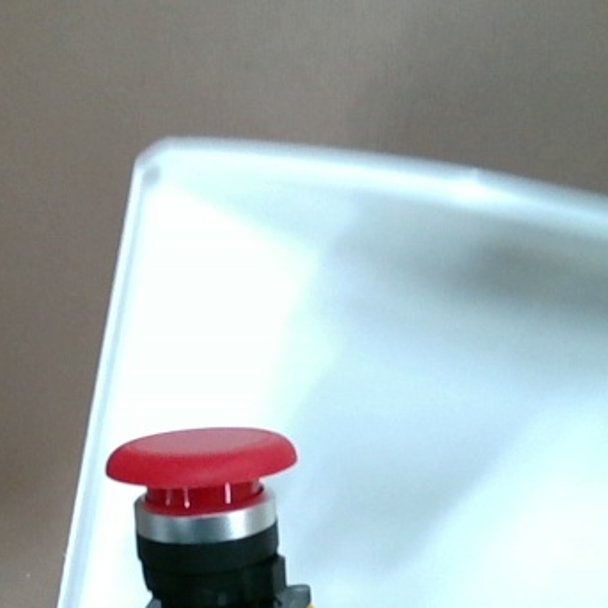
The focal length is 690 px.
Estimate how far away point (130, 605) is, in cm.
23.6
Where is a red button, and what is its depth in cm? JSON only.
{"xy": [197, 472], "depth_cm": 13.3}
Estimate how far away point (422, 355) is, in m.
0.31
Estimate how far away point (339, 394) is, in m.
0.31
